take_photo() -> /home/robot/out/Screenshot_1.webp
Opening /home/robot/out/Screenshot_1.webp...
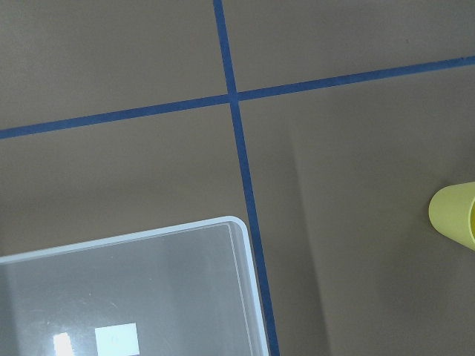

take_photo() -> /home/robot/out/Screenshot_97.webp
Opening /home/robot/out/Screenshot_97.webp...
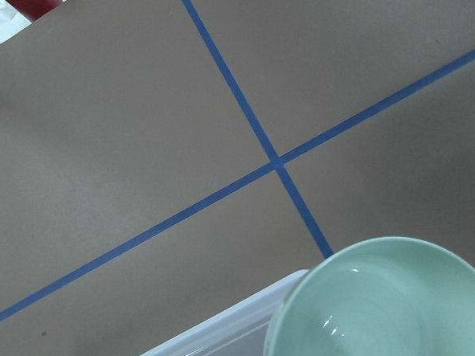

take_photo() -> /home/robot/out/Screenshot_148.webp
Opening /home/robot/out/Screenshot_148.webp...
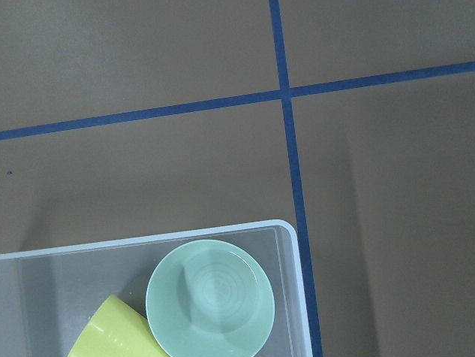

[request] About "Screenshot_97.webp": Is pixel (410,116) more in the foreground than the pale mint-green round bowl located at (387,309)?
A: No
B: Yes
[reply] A: No
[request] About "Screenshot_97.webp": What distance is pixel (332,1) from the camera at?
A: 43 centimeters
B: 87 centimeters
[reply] A: 43 centimeters
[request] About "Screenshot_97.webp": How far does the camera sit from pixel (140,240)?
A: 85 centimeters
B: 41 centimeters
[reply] B: 41 centimeters
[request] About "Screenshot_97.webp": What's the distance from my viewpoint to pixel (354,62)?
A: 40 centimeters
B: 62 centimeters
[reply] A: 40 centimeters
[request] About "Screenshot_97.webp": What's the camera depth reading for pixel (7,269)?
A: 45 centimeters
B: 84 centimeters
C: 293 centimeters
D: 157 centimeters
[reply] A: 45 centimeters
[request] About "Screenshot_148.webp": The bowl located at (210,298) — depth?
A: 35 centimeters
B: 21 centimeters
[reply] A: 35 centimeters
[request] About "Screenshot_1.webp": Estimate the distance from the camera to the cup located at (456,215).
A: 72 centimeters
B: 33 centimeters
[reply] B: 33 centimeters
